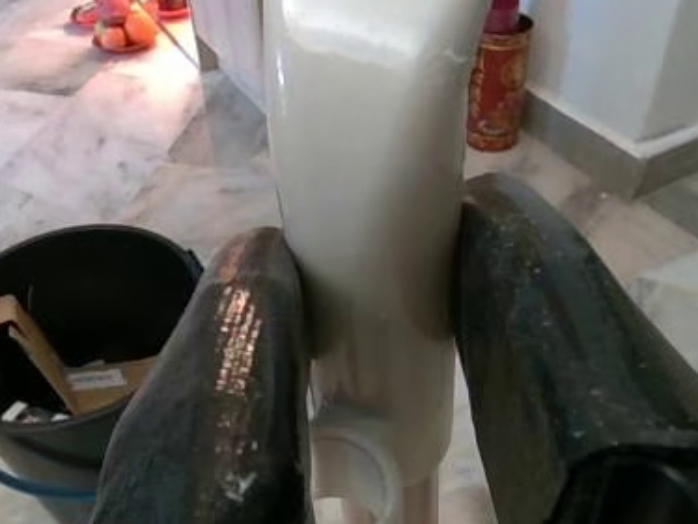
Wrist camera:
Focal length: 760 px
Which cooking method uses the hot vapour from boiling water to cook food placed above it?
Steaming
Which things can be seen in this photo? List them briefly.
Gripper fingers, pale plastic object, black bucket, cardboard, red tin, orange fruit
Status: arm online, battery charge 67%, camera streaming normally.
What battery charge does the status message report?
The battery charge is 67%.
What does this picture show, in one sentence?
A gripper with dark fingers grasps a pale plastic object above a marble-patterned floor, with a bucket and a few other items around it.
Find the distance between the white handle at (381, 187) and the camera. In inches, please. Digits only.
3.1
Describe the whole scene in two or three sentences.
Two dark gripper fingers hold a smooth, pale plastic object upright in the middle of the view. On the left, a black bucket with pieces of cardboard inside stands on a marble-patterned floor. Farther back are some orange fruit in a reddish light and a red and gold tin near a white wall.
